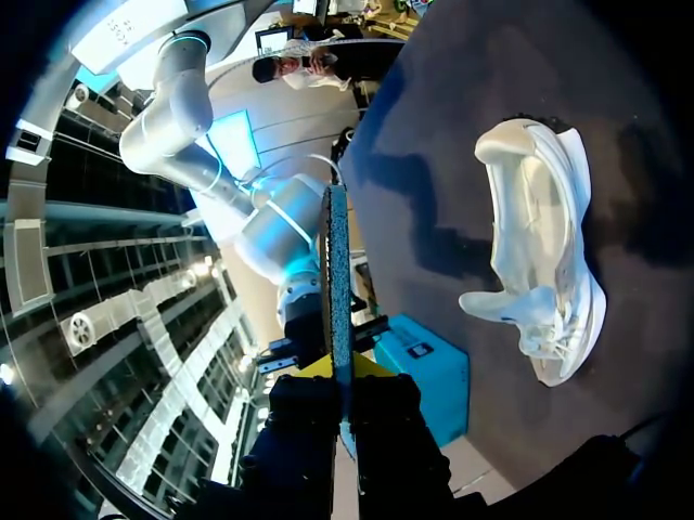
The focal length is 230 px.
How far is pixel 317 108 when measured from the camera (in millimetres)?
1886

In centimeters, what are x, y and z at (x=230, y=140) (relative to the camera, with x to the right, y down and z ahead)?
(-87.0, -94.8, 139.2)

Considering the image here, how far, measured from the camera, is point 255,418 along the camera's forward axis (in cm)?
508.4

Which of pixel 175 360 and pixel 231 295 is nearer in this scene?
pixel 175 360

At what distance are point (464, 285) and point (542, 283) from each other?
20.3 centimetres

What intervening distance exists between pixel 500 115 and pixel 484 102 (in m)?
0.032

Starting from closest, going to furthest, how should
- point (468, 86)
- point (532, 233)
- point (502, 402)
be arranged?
point (532, 233)
point (468, 86)
point (502, 402)

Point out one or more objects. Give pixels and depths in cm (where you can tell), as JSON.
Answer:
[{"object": "shoe", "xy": [542, 249], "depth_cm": 18.2}, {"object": "insole", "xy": [337, 272]}]

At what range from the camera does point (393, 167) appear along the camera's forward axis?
52.8cm

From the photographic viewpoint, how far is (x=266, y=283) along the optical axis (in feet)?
7.905

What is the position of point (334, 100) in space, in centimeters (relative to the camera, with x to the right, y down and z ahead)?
(-11.0, -167.6, 188.8)

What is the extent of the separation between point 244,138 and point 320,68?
0.764 metres

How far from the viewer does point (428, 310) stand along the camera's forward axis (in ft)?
1.889

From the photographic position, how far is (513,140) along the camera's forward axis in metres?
0.109

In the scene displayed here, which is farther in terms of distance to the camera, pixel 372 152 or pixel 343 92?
pixel 343 92

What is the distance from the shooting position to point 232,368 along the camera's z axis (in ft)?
18.402

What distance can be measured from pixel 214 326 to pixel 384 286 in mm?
6014

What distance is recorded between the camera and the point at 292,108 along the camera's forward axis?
1.829 m
